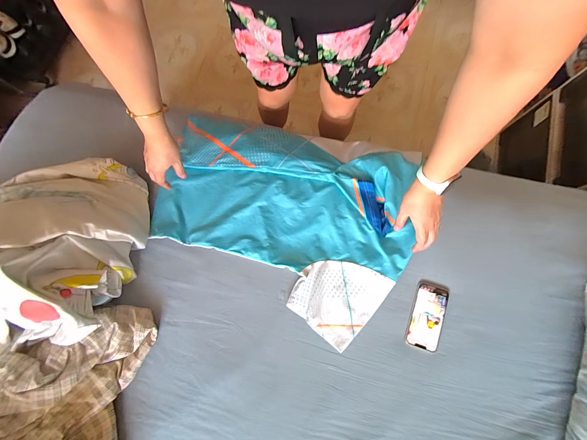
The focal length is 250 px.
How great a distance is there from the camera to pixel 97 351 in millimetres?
531

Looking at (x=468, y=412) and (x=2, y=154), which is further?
(x=2, y=154)

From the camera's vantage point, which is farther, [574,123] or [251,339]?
[574,123]

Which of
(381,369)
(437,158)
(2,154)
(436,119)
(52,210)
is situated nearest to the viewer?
(437,158)

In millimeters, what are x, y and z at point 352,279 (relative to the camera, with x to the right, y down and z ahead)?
(146, 147, 606)

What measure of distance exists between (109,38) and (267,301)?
21.77 inches

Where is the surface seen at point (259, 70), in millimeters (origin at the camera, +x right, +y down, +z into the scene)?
(-86, -377, 623)

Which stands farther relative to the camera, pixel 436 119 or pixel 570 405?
pixel 436 119

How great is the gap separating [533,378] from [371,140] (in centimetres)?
99.7

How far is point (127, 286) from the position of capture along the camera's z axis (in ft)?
1.96

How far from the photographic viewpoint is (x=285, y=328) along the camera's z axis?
0.59 meters

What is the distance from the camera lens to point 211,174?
0.69m

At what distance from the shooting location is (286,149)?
0.66 metres

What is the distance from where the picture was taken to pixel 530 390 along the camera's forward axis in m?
0.54

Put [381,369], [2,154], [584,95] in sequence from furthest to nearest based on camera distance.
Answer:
[584,95]
[2,154]
[381,369]

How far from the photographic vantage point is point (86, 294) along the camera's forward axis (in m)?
0.51

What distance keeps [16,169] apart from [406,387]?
1203 millimetres

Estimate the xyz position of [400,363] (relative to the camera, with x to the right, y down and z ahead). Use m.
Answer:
(0.250, 0.335, 0.574)

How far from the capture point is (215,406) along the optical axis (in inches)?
21.69

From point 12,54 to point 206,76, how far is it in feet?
3.54

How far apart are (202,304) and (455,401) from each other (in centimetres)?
62.3

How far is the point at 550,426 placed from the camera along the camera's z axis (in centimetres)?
51.6

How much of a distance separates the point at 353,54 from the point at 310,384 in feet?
2.37
